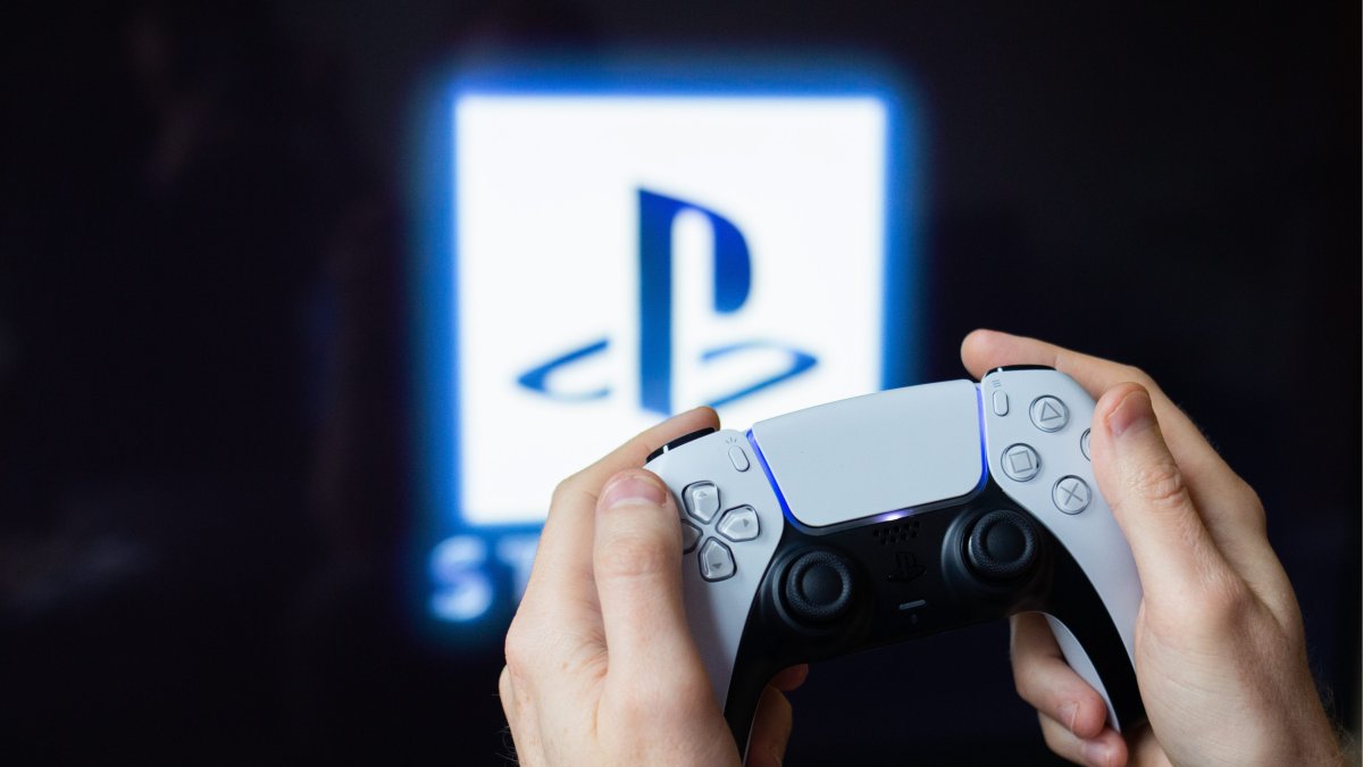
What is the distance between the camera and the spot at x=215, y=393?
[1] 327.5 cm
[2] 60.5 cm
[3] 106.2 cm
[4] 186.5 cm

2

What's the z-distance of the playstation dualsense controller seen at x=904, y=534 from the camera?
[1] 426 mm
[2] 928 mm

1

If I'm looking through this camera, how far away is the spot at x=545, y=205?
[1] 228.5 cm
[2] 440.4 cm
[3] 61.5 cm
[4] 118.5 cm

3

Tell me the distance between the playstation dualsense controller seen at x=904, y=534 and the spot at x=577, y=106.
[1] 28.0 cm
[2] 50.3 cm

1

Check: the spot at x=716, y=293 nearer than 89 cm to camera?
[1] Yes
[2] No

1

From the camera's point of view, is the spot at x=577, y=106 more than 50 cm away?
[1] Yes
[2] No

1

